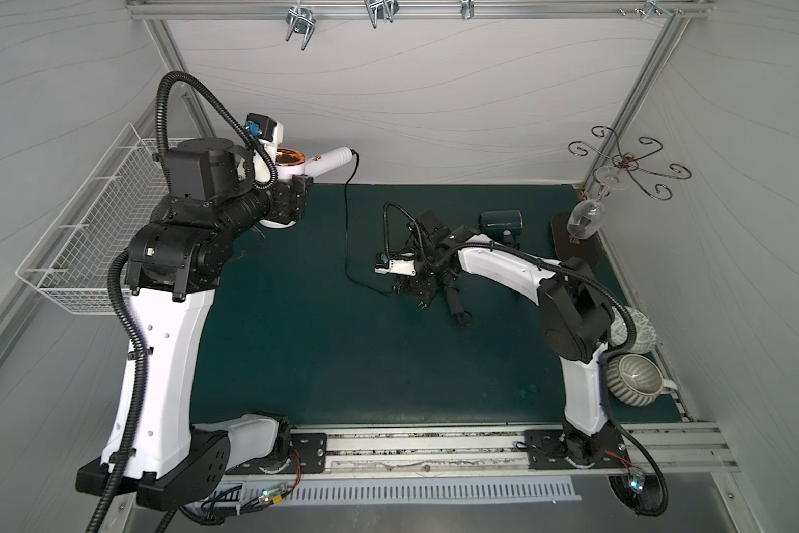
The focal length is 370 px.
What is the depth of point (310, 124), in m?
1.090
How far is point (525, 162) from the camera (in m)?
1.219
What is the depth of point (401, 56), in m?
0.937
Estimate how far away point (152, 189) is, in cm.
79.3
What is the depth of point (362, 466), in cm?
74.0
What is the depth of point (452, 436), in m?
0.780
